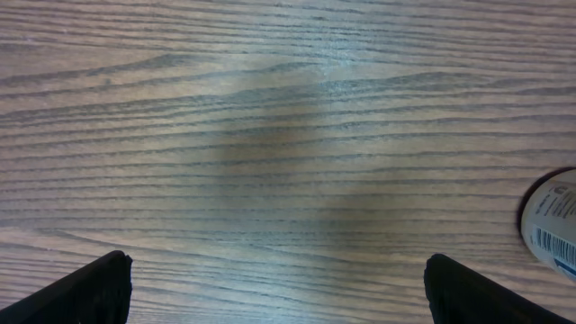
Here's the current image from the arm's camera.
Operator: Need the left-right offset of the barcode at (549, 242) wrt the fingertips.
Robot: Right by 14.8 centimeters
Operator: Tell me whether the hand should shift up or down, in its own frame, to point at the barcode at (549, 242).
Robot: Down
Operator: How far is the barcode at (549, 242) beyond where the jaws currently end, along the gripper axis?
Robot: 5.8 centimeters
